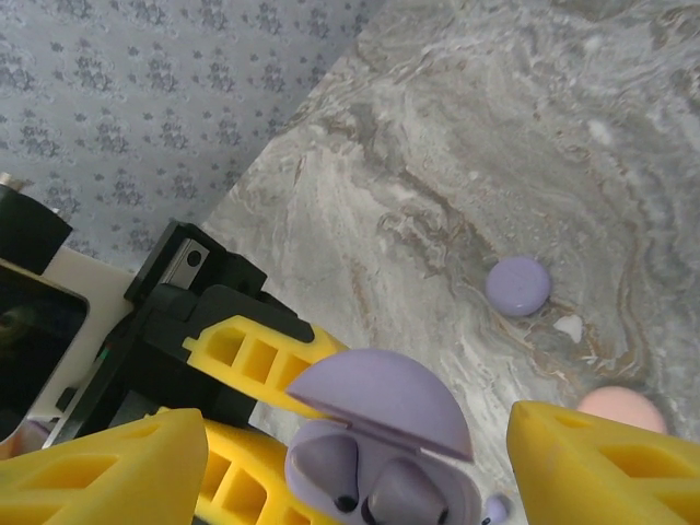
Operator: Which edge of the photo, right or left, is the lilac disc at column 518, row 287 farther from?
Robot: Left
Operator: Which way must the camera pan, left or right, for the lilac disc at column 518, row 287 to leave the frame without ever passing the middle?
Robot: Left
